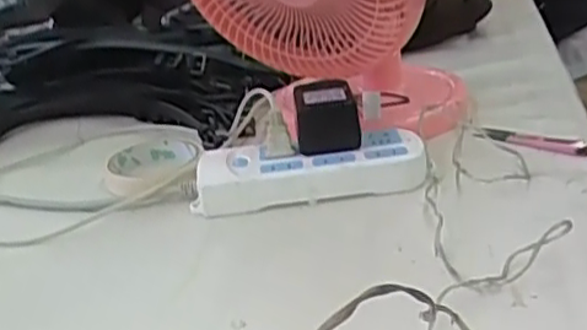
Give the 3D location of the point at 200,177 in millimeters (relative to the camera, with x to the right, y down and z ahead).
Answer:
(-75, 10, 598)

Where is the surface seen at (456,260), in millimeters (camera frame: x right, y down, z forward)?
(106, 63, 478)

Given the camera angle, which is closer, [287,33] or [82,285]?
[82,285]

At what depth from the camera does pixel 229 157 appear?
61.8 cm

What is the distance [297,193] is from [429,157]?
0.12 meters

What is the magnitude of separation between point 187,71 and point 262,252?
0.36m

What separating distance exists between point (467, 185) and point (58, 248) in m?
0.31

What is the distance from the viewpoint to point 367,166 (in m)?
0.58

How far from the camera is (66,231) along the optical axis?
580mm

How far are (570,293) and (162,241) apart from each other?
294mm

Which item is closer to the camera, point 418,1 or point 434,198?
point 434,198

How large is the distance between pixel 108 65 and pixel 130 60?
0.03 metres

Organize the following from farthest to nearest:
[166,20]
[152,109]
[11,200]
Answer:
[166,20], [152,109], [11,200]

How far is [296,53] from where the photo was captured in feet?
2.24

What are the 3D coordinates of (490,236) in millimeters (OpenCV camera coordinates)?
(135, 49, 502)

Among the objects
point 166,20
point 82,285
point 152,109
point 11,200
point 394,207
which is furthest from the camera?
point 166,20

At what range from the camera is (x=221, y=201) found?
573 mm

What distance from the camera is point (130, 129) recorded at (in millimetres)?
775

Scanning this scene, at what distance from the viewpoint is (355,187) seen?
579 millimetres

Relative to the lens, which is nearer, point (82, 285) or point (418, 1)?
point (82, 285)

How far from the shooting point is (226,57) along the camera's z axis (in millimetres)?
837

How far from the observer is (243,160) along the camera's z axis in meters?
0.61

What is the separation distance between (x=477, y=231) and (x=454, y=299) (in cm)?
9.0
